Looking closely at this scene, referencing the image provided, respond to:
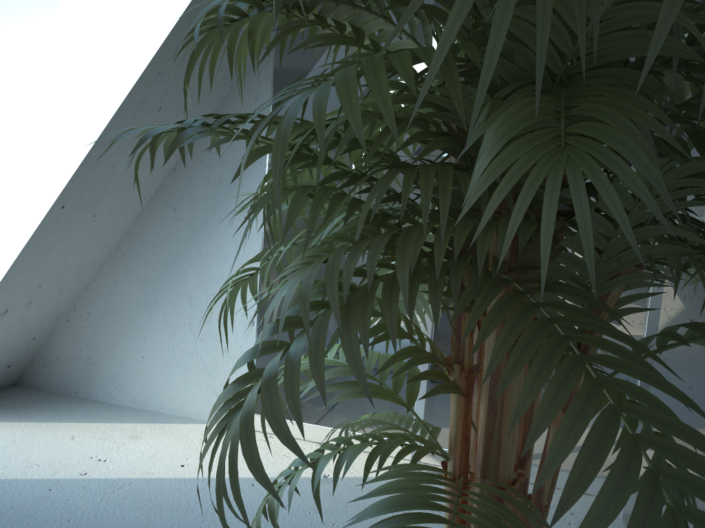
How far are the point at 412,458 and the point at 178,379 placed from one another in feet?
5.48

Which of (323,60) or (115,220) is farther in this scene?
(115,220)

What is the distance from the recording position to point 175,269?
2.17m

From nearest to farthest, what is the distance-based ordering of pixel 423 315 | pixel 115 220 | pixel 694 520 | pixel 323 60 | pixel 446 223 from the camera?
pixel 694 520 → pixel 446 223 → pixel 423 315 → pixel 323 60 → pixel 115 220

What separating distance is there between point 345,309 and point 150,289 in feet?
5.93

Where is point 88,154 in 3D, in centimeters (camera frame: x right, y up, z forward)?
(-74, 31, 172)

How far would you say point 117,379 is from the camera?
7.44 ft

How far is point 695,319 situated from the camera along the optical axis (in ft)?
7.49

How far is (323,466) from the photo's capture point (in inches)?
27.1

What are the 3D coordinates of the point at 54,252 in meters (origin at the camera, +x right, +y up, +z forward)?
(-0.95, 0.04, 1.94)

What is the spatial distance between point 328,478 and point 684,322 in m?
1.49

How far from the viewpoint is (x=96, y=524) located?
147cm

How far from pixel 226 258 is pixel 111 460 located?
2.38 feet

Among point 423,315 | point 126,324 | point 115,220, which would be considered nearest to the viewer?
point 423,315

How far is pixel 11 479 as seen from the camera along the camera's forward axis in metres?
1.66

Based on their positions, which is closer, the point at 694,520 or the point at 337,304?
the point at 694,520

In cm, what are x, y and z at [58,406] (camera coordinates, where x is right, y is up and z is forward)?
(-107, -52, 221)

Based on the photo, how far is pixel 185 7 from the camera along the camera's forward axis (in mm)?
1595

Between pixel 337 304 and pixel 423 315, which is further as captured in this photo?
pixel 423 315

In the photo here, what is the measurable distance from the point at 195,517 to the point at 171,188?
1117 millimetres

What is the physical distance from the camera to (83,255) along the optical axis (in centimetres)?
210

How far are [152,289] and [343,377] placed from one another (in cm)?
77

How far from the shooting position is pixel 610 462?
5.94 ft
